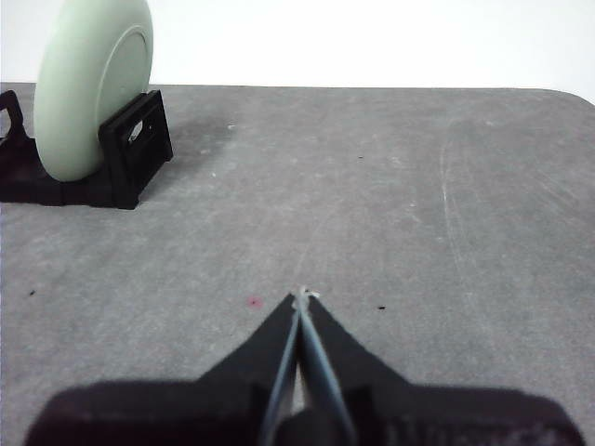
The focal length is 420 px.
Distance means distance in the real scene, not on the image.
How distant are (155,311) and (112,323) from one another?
0.03 metres

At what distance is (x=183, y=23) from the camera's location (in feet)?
2.20

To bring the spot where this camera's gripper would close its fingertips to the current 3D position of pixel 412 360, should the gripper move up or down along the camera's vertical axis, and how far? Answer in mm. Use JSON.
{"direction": "down", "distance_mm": 58}

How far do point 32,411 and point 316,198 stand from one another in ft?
0.90

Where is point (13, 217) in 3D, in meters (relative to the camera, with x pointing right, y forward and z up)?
(-0.262, 0.379, 0.003)

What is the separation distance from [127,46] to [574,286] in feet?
1.33

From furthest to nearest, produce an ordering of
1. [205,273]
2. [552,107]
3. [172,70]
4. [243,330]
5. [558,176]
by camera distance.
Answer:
[172,70], [552,107], [558,176], [205,273], [243,330]

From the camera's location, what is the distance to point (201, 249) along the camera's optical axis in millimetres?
342

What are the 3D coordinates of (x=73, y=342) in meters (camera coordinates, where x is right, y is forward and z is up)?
(-0.144, 0.263, -0.075)

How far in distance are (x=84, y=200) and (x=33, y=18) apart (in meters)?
0.47

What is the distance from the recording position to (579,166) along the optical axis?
0.46 meters

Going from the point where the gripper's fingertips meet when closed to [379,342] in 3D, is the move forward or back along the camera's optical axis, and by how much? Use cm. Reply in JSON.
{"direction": "forward", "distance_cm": 13.0}

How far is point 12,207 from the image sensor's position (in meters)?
0.39

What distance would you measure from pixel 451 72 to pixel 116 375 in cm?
65.4

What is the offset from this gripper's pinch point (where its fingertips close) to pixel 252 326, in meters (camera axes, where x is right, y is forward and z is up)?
(-0.034, 0.141, -0.043)

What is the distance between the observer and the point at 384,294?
0.983 feet

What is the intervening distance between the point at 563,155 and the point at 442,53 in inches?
11.01

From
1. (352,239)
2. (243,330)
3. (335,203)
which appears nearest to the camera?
(243,330)

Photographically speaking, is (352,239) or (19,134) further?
(19,134)

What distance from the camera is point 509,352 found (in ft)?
0.84

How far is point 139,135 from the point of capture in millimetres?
413

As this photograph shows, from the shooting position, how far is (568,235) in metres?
0.36

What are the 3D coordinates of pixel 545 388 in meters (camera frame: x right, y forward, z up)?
(0.135, 0.236, -0.094)

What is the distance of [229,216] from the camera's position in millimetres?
384

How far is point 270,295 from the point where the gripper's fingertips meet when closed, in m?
0.17

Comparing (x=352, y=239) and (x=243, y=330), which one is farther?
(x=352, y=239)
